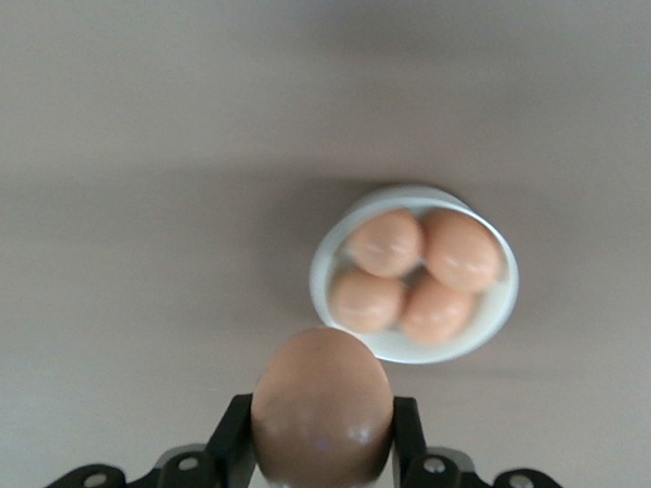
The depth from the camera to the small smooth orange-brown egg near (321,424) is 124 millimeters.
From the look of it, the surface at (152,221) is 335 millimeters from the camera.
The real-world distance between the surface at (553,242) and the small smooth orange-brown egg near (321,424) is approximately 249 millimeters.
